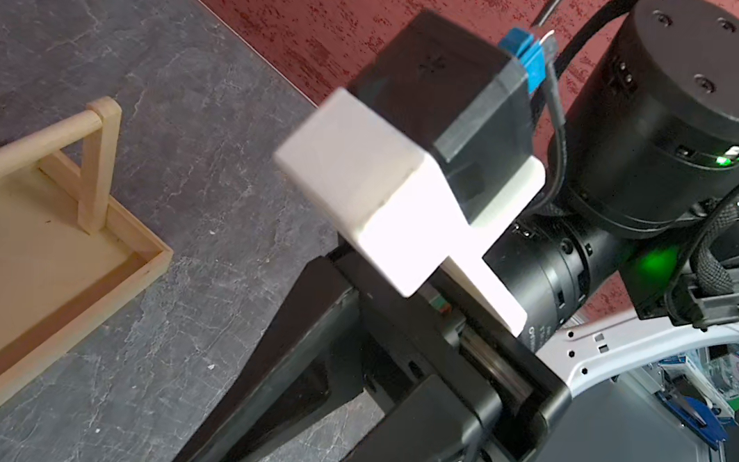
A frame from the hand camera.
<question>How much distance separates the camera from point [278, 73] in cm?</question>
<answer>About 73.0 centimeters</answer>
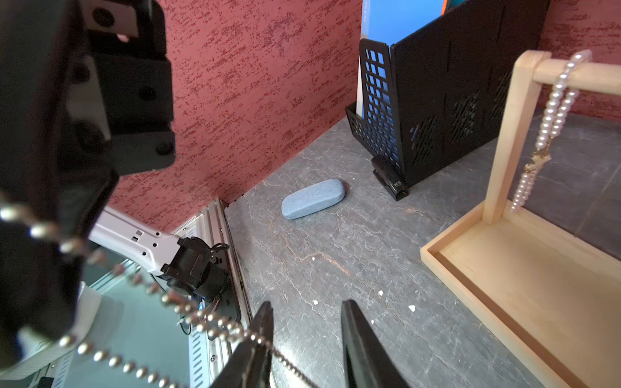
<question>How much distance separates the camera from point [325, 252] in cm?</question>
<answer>About 44.8 centimeters</answer>
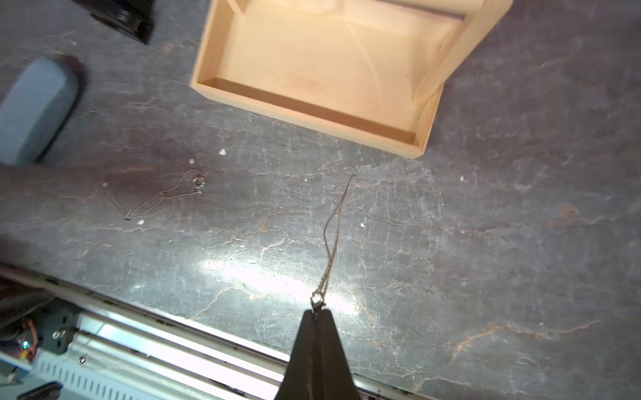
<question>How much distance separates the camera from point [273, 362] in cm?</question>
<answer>About 32.9 centimeters</answer>
